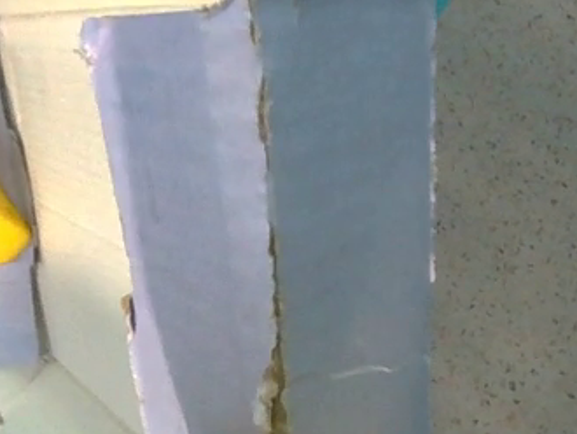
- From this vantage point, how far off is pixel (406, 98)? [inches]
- 3.3 inches.
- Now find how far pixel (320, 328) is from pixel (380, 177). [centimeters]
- The distance is about 2.0 centimeters.
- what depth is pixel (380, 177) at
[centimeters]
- 8.4 centimeters.
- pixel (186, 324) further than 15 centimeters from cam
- No.
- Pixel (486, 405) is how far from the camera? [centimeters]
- Approximately 33.2 centimeters.
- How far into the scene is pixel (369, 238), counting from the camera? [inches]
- The camera is 3.3 inches from pixel (369, 238).
